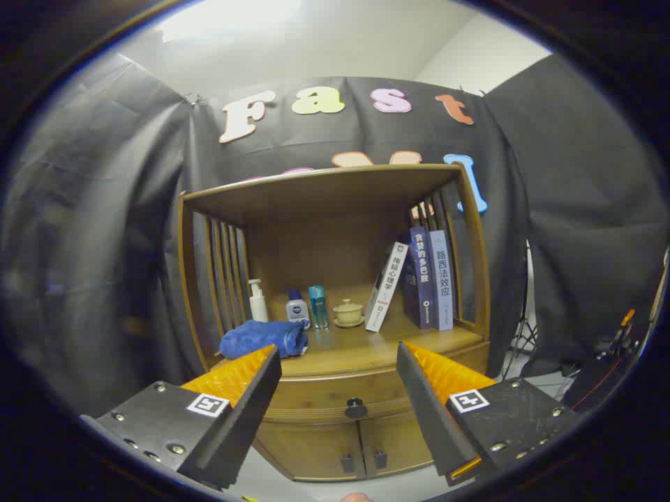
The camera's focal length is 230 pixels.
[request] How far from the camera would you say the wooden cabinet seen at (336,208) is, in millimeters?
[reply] 618 millimeters
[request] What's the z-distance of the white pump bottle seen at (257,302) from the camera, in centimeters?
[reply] 57.7 centimeters
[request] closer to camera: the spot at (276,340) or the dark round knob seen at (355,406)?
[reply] the dark round knob seen at (355,406)
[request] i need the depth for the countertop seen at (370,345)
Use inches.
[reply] 17.4 inches
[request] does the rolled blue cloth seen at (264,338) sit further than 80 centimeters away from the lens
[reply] no
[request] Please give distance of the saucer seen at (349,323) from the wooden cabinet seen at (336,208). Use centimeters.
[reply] 35.9 centimeters
